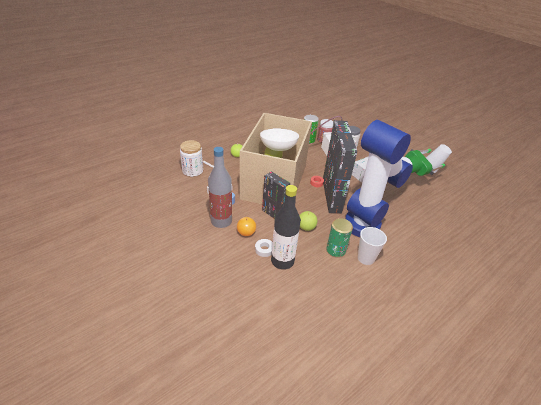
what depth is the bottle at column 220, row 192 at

1.18 m

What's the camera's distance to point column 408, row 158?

1.38 m

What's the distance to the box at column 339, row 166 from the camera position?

1.24 m

